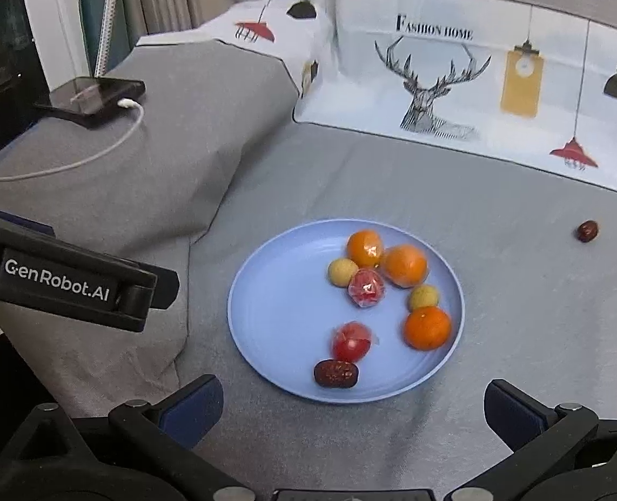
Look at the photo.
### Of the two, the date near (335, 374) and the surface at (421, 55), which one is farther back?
surface at (421, 55)

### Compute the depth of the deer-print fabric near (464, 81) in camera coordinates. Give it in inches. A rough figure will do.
23

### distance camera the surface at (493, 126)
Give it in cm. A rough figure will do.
57

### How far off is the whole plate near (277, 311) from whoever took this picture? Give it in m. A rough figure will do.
0.35

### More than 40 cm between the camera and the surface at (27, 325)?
nope

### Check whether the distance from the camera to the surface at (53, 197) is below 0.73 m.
yep

